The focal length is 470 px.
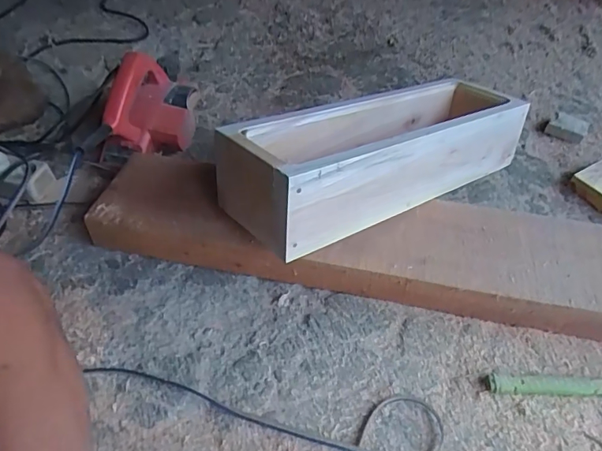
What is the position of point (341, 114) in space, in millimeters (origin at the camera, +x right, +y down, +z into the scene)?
(57, -154, 654)

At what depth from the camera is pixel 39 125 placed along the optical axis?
0.86 meters

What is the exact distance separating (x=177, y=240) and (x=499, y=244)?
0.43m

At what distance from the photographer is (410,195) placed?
24.99 inches

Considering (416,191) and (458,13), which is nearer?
(416,191)

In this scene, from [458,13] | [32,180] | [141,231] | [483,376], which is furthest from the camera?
[458,13]

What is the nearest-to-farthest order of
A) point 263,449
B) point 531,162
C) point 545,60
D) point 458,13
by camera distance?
point 263,449, point 531,162, point 545,60, point 458,13

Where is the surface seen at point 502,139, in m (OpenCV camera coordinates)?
(0.315, -0.134, 0.723)

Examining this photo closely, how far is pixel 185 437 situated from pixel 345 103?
0.48 meters

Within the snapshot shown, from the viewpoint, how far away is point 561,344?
1.926 ft

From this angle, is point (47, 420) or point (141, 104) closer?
point (47, 420)

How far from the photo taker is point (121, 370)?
562 millimetres

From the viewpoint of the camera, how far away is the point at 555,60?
43.58 inches

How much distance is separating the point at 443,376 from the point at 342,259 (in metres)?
0.19

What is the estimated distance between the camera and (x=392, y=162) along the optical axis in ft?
1.89

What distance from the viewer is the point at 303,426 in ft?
1.70

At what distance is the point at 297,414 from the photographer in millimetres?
529

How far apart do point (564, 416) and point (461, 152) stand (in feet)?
1.17

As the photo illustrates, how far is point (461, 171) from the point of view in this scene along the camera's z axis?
0.69 metres

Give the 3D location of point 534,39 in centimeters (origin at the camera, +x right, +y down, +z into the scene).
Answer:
(59.7, -47.4, 117.7)

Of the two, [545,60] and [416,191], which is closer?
[416,191]

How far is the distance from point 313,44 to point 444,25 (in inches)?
14.72

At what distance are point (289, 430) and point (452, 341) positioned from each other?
0.759ft
